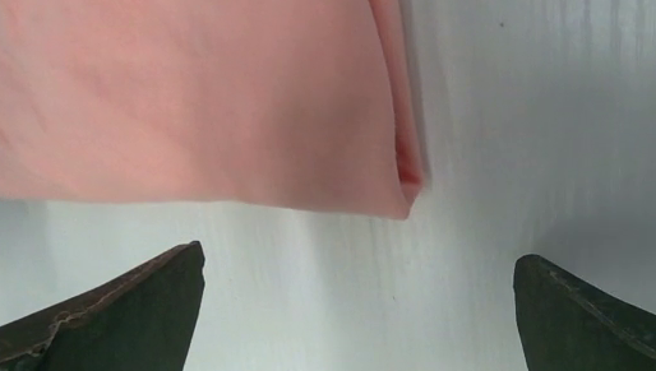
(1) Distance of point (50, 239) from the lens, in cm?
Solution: 28.3 centimetres
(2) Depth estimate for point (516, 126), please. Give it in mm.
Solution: 141 millimetres
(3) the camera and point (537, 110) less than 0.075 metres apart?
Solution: no
